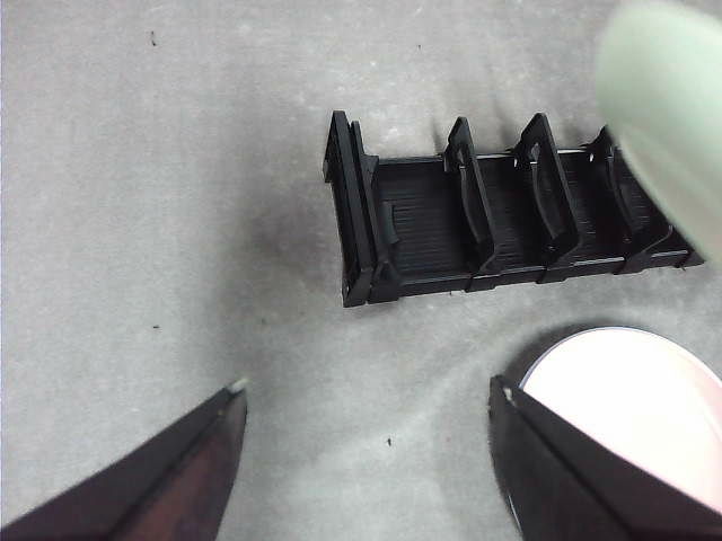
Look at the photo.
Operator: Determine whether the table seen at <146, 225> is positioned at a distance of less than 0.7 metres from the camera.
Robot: Yes.
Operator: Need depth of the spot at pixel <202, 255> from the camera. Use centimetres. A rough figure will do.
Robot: 39 centimetres.
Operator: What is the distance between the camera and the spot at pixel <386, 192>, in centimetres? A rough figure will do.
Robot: 42 centimetres.
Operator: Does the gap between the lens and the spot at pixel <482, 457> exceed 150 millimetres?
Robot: Yes.
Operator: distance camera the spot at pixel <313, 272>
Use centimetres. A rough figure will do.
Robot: 40 centimetres.
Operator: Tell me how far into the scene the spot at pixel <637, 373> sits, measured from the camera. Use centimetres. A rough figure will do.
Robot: 41 centimetres.
